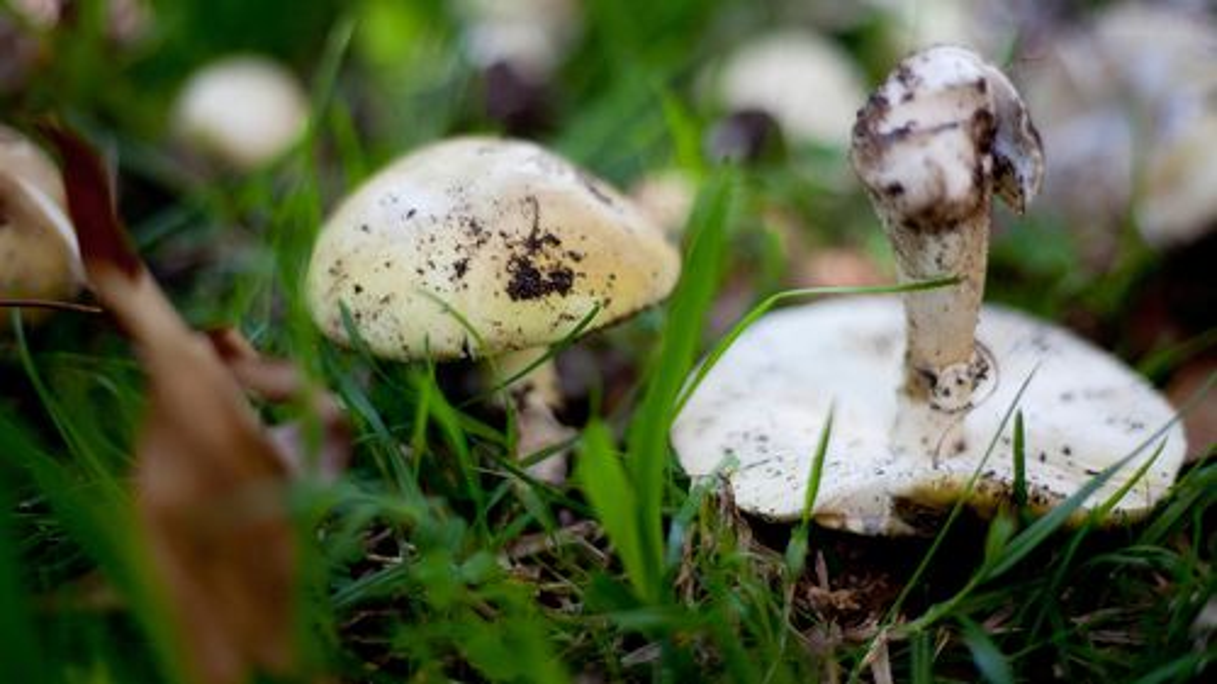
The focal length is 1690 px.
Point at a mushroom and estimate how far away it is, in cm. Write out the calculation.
Pixel: (926, 349)
Edge pixels: (882, 529), (999, 71)
Span in the image = sqrt((999 - 882)^2 + (529 - 71)^2) = 473 px
True span: about 9.6 cm
Distance = focal length * true span / span in the image = 1690 * 9.6 / 473 = 34.3 cm
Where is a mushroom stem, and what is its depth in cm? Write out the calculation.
Pixel: (943, 217)
Edge pixels: (933, 456), (948, 47)
Span in the image = sqrt((948 - 933)^2 + (456 - 47)^2) = 409 px
True span: about 7.6 cm
Distance = focal length * true span / span in the image = 1690 * 7.6 / 409 = 31.4 cm
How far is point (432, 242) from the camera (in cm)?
33.0
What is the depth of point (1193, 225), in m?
0.415
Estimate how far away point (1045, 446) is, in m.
0.353
